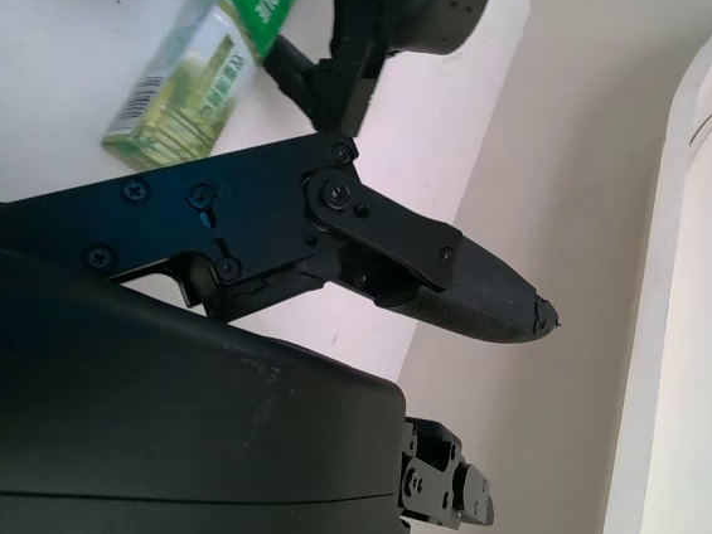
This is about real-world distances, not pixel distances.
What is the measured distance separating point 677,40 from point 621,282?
0.455m

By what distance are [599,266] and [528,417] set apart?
25.0cm

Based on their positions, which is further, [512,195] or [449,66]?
[512,195]

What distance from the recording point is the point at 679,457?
2.254 feet

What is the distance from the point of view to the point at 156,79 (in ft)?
0.712

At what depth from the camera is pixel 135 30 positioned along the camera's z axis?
216mm

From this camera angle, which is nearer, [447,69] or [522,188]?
[447,69]

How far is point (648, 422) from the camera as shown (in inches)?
22.38

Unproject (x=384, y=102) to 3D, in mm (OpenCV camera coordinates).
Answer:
(25, -143, 426)

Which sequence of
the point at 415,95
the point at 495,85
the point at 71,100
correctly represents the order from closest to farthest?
the point at 71,100 → the point at 415,95 → the point at 495,85

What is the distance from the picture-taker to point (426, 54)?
0.484m

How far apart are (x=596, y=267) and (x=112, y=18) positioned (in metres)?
0.700

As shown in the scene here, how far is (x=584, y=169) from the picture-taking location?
0.779 m

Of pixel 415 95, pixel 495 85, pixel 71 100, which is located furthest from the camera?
pixel 495 85

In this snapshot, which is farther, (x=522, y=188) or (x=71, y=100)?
(x=522, y=188)

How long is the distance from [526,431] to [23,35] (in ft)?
2.174

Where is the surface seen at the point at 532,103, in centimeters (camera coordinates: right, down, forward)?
(30.0, -27.8, 82.7)

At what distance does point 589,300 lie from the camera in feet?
2.326

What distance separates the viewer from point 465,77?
1.940ft

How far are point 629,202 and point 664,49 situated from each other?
0.981ft

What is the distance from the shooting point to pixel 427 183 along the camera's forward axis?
1.860ft

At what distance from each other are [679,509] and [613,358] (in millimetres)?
227

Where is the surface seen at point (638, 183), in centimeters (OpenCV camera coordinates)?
(44.2, -13.1, 75.6)
